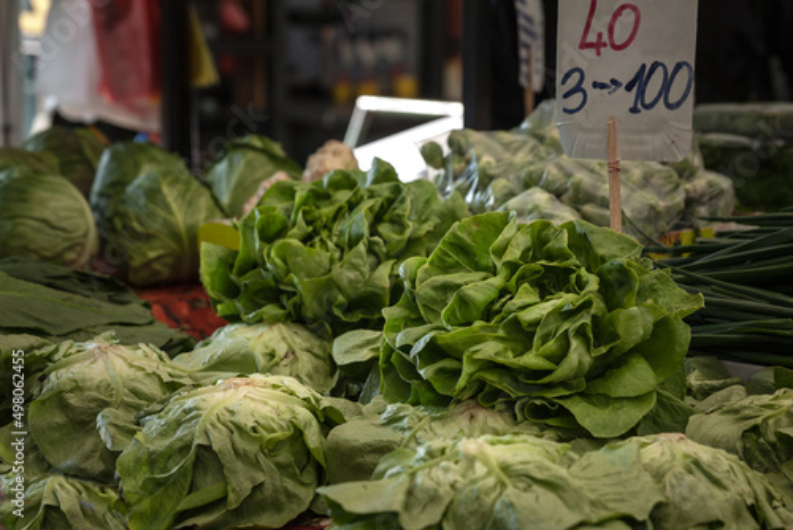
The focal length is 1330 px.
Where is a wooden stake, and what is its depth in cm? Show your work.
Position in the image: (614, 178)
Opposite edges: (612, 116), (616, 230)
Apparent size = sqrt((616 - 612)**2 + (230 - 116)**2) = 114 px
True size ~ 11.0 cm
Depth = focal length * true size / apparent size = 1330 * 11.0 / 114 = 128.3 cm
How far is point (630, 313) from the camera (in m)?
1.105
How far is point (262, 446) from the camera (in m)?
1.118
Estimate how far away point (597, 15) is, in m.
1.286
